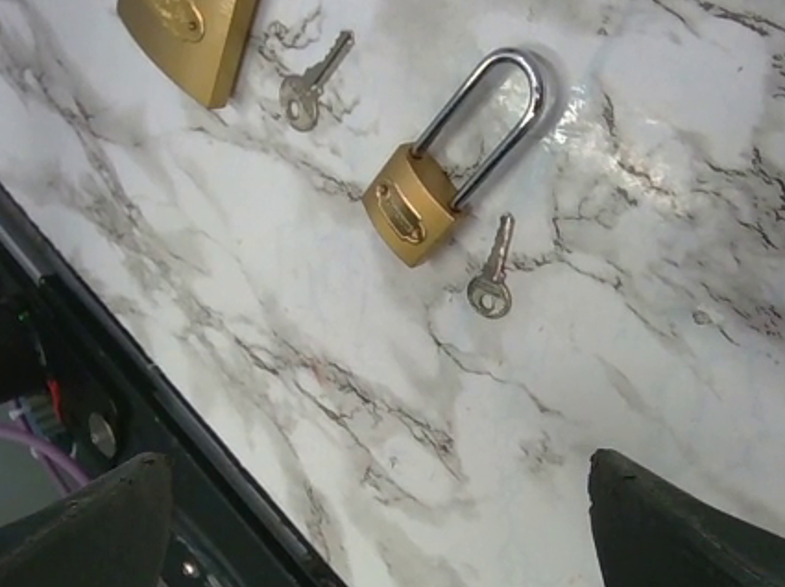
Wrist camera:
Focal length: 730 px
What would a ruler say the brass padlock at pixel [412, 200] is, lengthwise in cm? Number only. 7.1
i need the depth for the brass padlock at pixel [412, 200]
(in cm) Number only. 22.2
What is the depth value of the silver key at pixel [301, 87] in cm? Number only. 25.4
